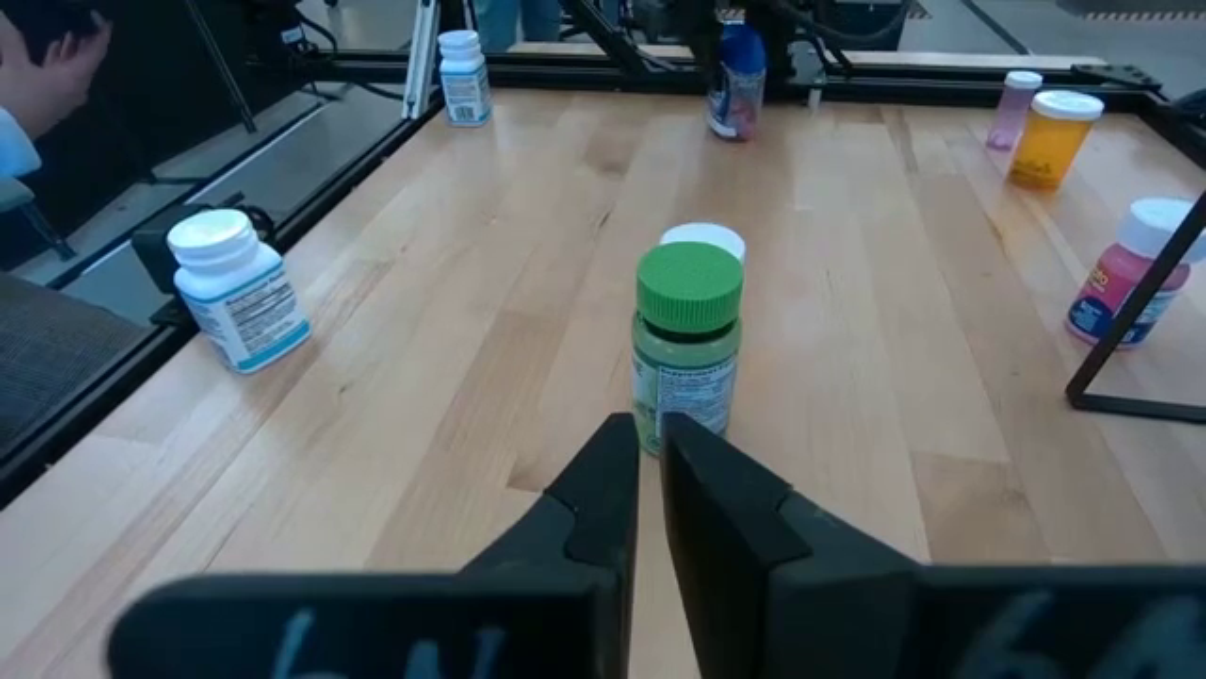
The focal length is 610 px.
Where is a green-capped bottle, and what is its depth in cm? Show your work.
Location: (688, 359)
Edge pixels: (631, 347), (740, 351)
Size in pixels = √((740 − 631)² + (351 − 347)²) = 109 px
True size ≈ 4.6 cm
Distance from the camera = focal length × true size ÷ size in pixels = 610 × 4.6 ÷ 109 = 25.7 cm
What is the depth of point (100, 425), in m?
0.331
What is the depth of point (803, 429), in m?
0.309
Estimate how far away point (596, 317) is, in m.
0.384
